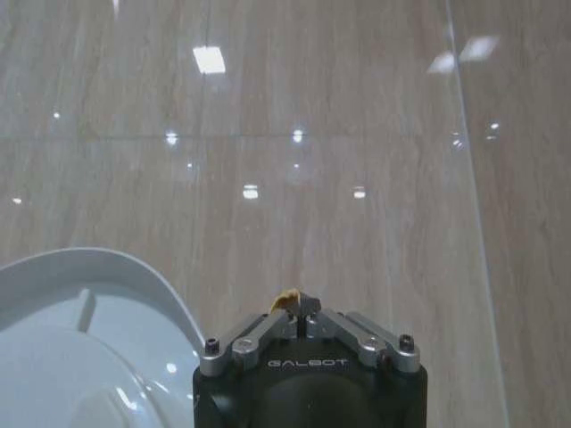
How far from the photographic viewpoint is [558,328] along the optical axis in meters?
0.336

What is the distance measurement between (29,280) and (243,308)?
0.285m

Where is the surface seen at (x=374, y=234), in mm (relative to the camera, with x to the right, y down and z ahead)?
(146, 21, 484)

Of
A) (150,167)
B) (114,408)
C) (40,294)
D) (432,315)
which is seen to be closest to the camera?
(114,408)

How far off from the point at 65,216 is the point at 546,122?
74.4 cm

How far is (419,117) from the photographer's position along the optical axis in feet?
1.709

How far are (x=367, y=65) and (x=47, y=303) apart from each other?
540mm

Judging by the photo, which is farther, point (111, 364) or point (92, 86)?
point (92, 86)

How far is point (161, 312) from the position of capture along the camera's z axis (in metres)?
0.217

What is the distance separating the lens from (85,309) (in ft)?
0.714

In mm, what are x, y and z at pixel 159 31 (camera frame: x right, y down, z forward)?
(-261, -284, 577)

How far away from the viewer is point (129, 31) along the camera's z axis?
1.902ft

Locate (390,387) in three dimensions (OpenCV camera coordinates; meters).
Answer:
(0.042, 0.052, 0.116)

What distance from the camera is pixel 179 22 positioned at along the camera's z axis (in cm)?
57.9

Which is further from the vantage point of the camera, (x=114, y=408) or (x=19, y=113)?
(x=19, y=113)

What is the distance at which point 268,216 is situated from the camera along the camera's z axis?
49.5 cm

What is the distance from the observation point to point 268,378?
116 mm

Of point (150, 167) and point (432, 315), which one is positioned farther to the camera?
point (150, 167)

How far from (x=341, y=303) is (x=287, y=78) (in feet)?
1.065

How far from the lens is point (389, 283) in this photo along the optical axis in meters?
0.469

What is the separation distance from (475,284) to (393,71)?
0.318 metres

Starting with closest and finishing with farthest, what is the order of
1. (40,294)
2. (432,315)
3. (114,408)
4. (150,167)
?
1. (114,408)
2. (40,294)
3. (432,315)
4. (150,167)

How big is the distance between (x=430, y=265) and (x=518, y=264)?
11.6cm
